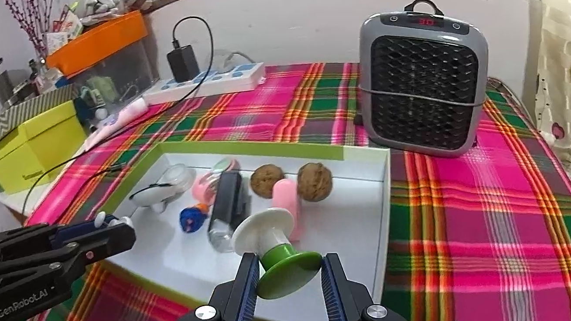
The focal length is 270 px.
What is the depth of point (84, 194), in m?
0.30
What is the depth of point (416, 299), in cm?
14.7
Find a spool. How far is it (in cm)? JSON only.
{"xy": [263, 232], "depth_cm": 12.2}
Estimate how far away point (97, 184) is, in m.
0.31
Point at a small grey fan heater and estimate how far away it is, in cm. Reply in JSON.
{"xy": [423, 75], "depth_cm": 18.3}
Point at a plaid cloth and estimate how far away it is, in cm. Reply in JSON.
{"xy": [494, 246], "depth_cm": 15.7}
